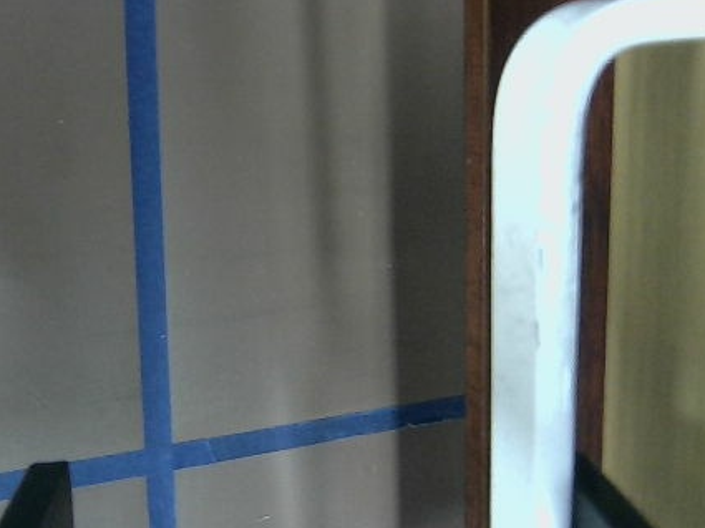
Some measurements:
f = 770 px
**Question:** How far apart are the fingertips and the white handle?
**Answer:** Approx. 9.5 centimeters.

